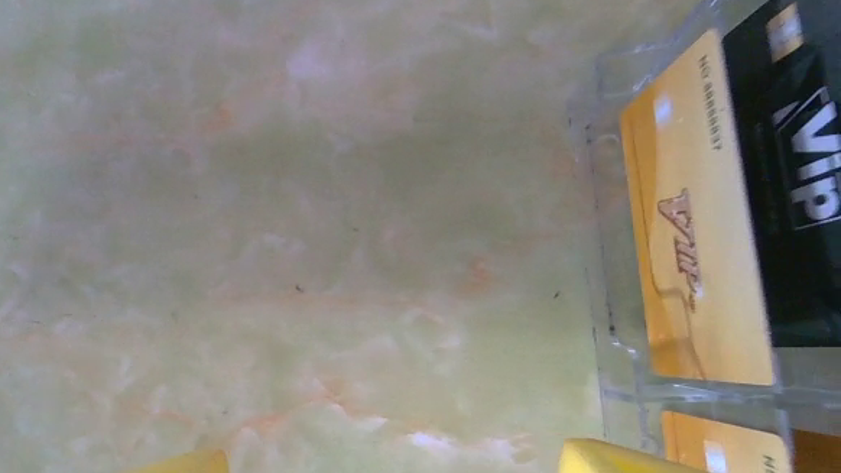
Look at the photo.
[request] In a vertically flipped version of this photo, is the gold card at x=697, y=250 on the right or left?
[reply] right
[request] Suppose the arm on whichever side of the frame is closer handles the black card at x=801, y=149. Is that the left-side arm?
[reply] no
